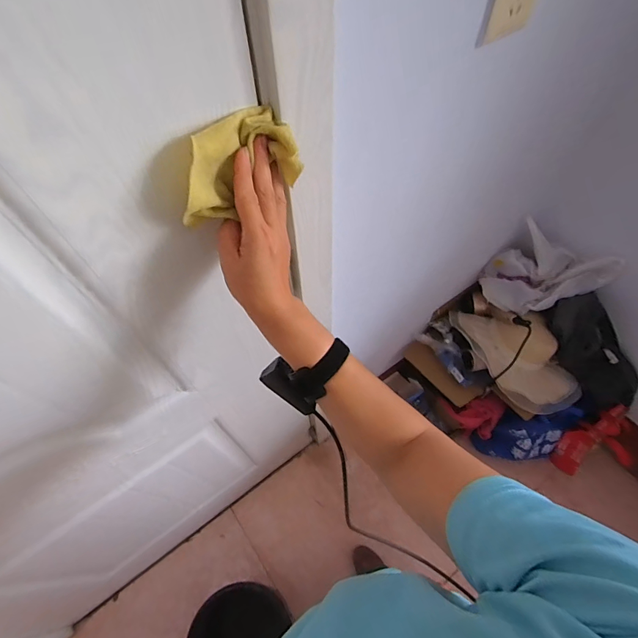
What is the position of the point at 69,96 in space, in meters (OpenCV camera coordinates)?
(-0.165, -0.147, 0.249)

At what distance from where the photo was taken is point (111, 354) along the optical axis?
45.2 cm

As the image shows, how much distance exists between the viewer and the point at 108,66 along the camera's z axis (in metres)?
0.252

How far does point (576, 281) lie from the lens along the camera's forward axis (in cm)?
110.6

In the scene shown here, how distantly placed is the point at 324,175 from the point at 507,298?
85.3 cm

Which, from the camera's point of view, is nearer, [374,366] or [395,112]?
[395,112]

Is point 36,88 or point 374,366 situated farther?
point 374,366

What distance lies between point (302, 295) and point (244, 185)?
255 mm

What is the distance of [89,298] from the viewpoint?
1.233 feet

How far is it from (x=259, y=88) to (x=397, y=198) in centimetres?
95.1

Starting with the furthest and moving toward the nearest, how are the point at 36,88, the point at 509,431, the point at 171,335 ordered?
the point at 509,431 > the point at 171,335 > the point at 36,88

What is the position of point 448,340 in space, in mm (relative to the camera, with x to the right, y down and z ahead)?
(404, 67, 1174)

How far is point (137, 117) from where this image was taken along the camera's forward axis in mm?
282

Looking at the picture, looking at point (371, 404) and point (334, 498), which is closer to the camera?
point (371, 404)

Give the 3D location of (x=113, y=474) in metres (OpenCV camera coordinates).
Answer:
(-0.361, 0.273, 0.663)

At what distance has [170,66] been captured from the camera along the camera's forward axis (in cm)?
27.3

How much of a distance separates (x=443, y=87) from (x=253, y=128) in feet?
2.837

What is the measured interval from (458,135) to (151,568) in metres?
1.587

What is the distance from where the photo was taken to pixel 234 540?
4.085 ft

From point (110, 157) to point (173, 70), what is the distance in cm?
8.0

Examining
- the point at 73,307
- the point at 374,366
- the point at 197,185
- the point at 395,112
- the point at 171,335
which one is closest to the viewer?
the point at 197,185

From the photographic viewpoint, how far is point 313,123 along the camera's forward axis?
36.8 cm

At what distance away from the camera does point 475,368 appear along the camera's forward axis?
1120 mm
